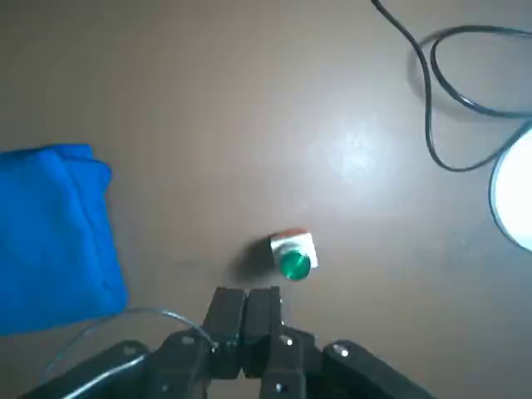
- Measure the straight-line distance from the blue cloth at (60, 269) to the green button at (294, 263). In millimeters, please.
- ~231 millimeters
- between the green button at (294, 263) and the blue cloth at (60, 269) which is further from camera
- The blue cloth
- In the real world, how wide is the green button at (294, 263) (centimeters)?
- ~2.4 centimeters
